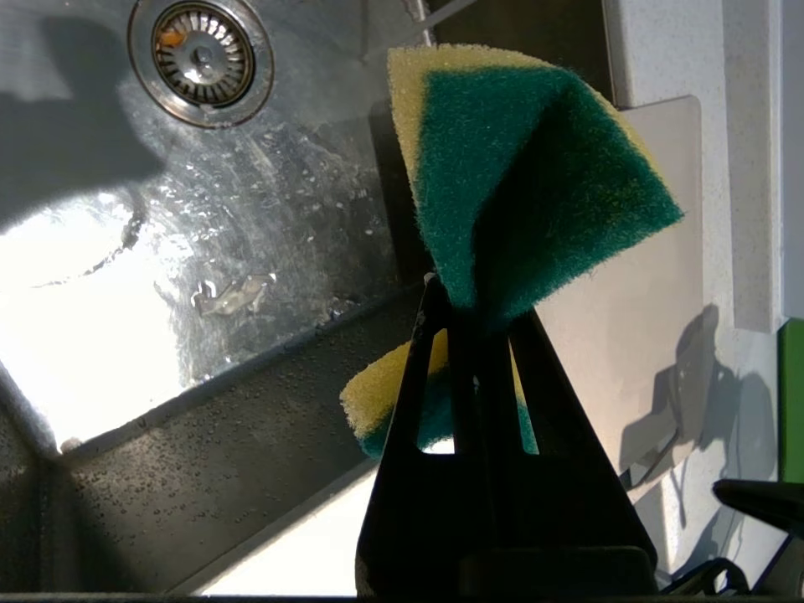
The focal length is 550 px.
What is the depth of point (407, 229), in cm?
59.6
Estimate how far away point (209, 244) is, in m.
0.476
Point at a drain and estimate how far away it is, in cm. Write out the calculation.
Position in the image: (198, 40)
Opposite edges: (133, 63), (272, 63)
Span in pixels = 272 - 133 = 139 px
Actual span ~ 11.2 cm
Distance from the camera = focal length * actual span / span in pixels = 550 * 11.2 / 139 = 44.3 cm
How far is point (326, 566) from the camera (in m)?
0.326
